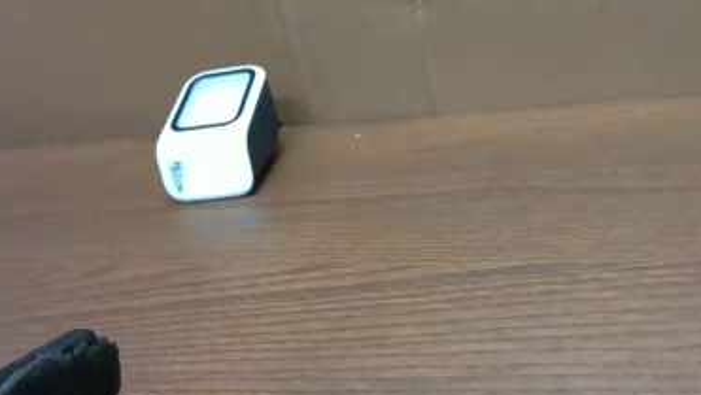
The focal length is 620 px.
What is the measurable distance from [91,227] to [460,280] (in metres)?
0.371

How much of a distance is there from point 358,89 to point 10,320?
373 millimetres

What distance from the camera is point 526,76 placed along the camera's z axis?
596 millimetres

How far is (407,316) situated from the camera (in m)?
0.388

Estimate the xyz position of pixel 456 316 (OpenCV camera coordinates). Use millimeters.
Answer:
(66, 72, 377)

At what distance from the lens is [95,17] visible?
740 mm

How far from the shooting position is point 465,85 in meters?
0.623

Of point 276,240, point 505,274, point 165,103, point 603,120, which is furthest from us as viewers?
point 165,103

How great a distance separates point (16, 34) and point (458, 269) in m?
0.665

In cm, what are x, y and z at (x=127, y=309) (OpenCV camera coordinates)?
(-15.8, 7.9, 47.4)

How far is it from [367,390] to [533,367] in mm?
91

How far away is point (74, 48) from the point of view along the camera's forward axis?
77.5 centimetres

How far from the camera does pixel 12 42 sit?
0.805 meters

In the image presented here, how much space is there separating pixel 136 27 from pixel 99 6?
51mm

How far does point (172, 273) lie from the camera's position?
502mm

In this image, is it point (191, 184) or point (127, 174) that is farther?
point (127, 174)

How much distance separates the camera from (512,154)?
0.536 metres

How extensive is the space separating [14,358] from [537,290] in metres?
0.354

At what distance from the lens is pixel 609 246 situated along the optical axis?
0.394 meters

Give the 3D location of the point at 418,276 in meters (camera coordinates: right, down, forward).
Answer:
(0.047, 0.053, 0.421)

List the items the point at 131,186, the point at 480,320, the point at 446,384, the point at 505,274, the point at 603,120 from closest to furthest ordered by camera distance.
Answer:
the point at 446,384, the point at 480,320, the point at 505,274, the point at 603,120, the point at 131,186

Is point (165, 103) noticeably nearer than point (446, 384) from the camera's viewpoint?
No

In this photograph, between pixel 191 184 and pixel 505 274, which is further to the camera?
pixel 191 184
